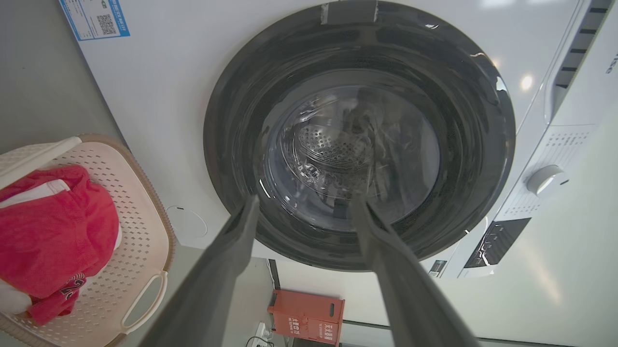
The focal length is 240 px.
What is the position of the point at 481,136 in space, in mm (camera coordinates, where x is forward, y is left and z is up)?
(331, -245, 44)

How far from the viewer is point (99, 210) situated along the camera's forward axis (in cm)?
36.8

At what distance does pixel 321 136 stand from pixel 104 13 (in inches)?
15.37

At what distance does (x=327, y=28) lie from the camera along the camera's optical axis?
0.283m

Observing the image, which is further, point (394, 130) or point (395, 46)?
point (394, 130)

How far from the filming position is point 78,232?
0.326 meters

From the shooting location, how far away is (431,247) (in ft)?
1.443

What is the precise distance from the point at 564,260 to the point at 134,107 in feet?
3.845

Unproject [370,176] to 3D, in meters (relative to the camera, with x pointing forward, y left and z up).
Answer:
(0.468, -0.121, -0.018)

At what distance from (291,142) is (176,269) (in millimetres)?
537

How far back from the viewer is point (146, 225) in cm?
43.7

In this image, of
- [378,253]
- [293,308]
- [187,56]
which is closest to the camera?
[378,253]

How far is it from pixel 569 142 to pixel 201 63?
57.7cm

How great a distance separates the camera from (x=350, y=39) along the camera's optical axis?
0.288 m

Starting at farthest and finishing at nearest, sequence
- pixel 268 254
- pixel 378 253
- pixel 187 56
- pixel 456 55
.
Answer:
pixel 268 254 > pixel 187 56 > pixel 456 55 > pixel 378 253

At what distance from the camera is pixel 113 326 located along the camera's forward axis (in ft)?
1.187

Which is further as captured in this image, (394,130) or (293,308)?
(293,308)

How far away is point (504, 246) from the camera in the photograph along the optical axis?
48.2cm

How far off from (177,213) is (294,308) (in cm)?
105.0

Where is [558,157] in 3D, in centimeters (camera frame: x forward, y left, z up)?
(36.1, -39.9, 1.5)

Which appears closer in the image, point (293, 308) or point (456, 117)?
point (456, 117)

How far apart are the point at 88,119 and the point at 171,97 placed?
170 mm

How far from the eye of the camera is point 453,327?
0.166ft
